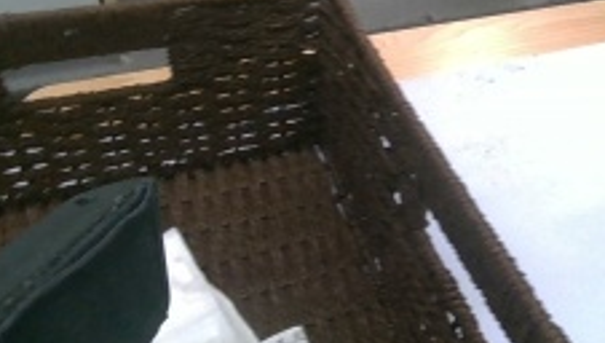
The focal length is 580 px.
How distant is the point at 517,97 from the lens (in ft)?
1.435

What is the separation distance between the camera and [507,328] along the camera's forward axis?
0.614 feet

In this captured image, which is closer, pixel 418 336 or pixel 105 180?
pixel 418 336

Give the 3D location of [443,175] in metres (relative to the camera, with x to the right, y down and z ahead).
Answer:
(0.053, 0.002, 0.215)

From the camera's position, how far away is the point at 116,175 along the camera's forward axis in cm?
36.7

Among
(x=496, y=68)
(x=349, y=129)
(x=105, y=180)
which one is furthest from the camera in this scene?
(x=496, y=68)

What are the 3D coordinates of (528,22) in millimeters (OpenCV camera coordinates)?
(227, -149, 554)

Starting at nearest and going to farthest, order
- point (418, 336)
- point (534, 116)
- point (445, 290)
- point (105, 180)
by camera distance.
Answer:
1. point (445, 290)
2. point (418, 336)
3. point (105, 180)
4. point (534, 116)

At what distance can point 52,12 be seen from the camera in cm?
29.6

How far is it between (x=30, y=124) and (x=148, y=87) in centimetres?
6.3

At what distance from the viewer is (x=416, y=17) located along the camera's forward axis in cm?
167.6

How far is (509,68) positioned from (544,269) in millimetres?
202

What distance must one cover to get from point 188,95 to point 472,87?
0.735ft

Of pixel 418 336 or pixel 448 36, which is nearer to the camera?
pixel 418 336

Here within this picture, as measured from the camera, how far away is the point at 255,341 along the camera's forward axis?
0.940 feet

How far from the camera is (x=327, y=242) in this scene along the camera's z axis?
1.099 feet

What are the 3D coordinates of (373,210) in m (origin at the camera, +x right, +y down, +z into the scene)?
(0.038, 0.020, 0.305)

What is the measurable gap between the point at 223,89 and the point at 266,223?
8.2 cm

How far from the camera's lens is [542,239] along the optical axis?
0.340 meters

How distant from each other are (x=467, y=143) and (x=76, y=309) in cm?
36.0

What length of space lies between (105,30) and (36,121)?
0.066 metres

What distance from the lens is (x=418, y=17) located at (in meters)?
1.677

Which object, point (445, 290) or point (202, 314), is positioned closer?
point (445, 290)
